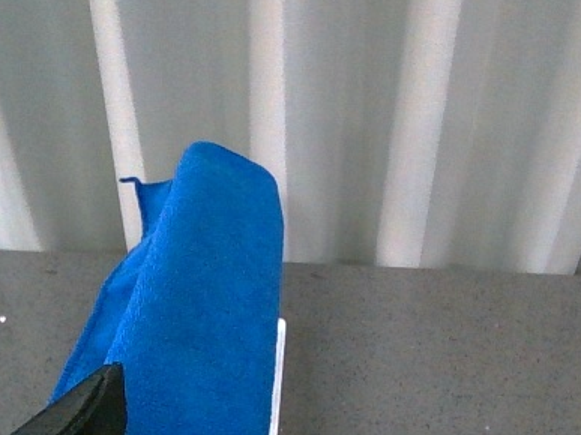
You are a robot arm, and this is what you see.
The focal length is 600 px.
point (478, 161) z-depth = 64.1 cm
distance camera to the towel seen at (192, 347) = 30.7 cm
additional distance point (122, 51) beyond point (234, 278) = 17.6 cm
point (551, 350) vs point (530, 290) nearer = Point (551, 350)
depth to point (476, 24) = 55.1 cm
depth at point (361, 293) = 63.1 cm
